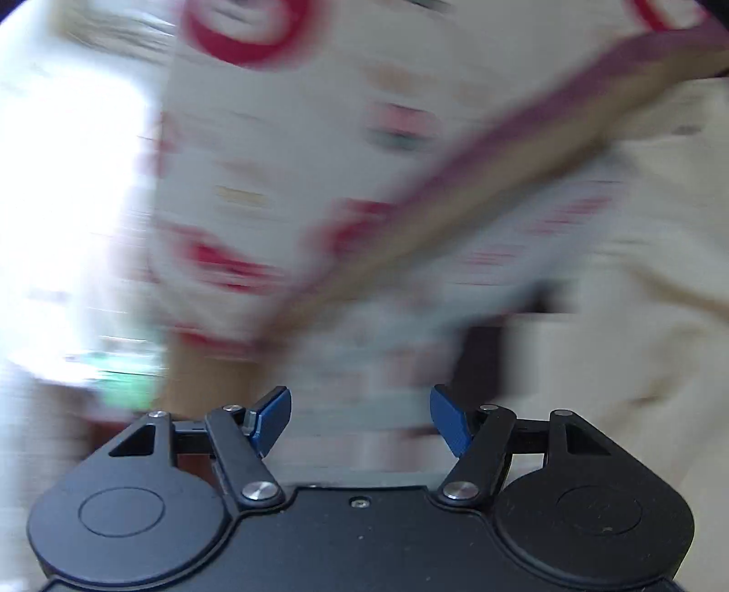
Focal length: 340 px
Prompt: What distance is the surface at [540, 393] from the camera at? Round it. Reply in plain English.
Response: Seen from the camera, the surface at [540, 393] lies at a depth of 0.34 m.

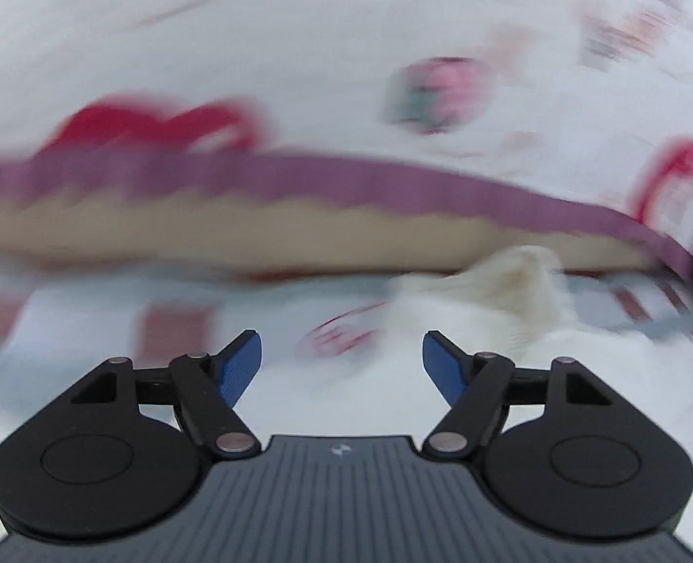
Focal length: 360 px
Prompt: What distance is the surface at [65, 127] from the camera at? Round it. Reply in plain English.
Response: Seen from the camera, the surface at [65, 127] lies at a depth of 0.19 m.

